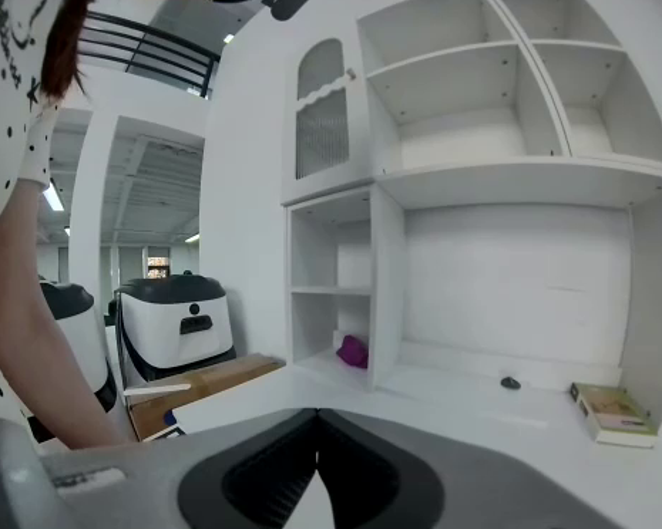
Order the spot at (249, 332) and the spot at (343, 118) by distance to the camera: which is closest?
[A] the spot at (249, 332)
[B] the spot at (343, 118)
[B]
How distant is the spot at (491, 386) from the spot at (343, 118)?
[A] 161.9cm
[B] 78.4cm
[B]
What is the depth value of the spot at (137, 181)?
[A] 80.8cm
[B] 49.1cm
[C] 218.7cm
[D] 132.9cm
[C]
